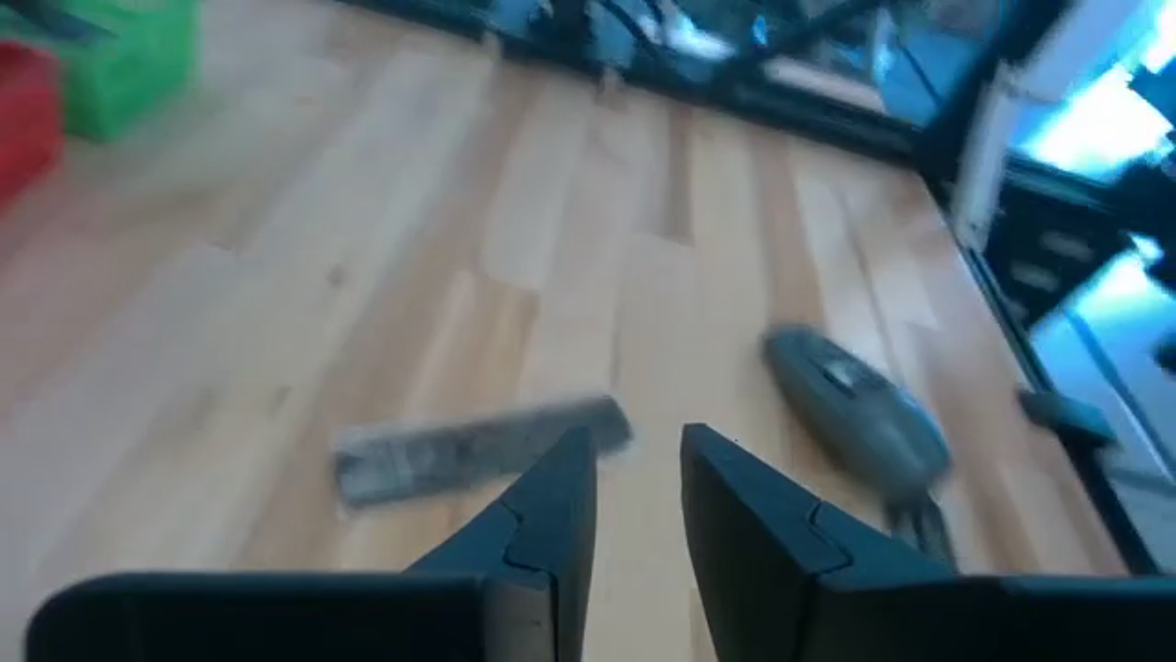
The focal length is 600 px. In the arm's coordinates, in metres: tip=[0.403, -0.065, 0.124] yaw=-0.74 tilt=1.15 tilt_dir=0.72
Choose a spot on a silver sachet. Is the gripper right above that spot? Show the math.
Silver sachet: pixel (478, 447)
Going straight down, the gripper lands: below the picture
Error right in the picture ≈ -0.029 m
Error up in the picture ≈ 0.083 m
Picture right, in the arm's axes = (cos(yaw), sin(yaw)) = (cos(-0.74), sin(-0.74)) = (0.738, -0.674)
Picture up, in the arm's axes = (-sin(yaw), cos(yaw)) = (0.674, 0.738)
Move = error right × picture right + error up × picture up = -0.029 × (0.738, -0.674) + 0.083 × (0.674, 0.738) = (0.035, 0.081) m
Target = tip + move = (0.403, -0.065) + (0.035, 0.081) = (0.438, 0.016) m
Distance to move = √(0.035² + 0.081²) = 0.088 m
Lined up (within 0.02 m)? 0.088 ≥ 0.02, so no
